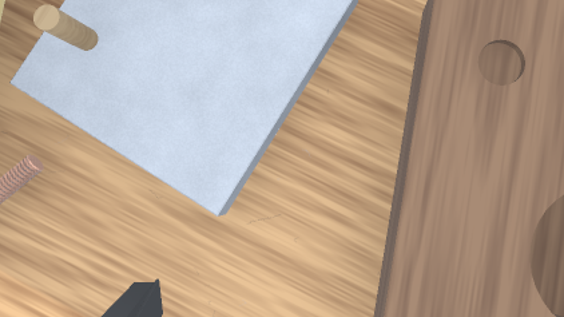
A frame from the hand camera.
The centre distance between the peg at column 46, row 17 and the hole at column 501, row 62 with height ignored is 14.8 cm.
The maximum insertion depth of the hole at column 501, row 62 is 0.4 cm.
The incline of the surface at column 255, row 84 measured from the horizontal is 0 deg.
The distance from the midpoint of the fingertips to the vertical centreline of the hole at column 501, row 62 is 7.5 cm.
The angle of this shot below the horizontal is 82 deg.
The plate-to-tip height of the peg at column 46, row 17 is 2.7 cm.
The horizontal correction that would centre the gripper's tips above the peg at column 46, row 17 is 13.2 cm.
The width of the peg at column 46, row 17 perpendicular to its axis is 0.9 cm.
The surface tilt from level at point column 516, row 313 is 0 deg.
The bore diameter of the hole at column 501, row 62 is 1.5 cm.
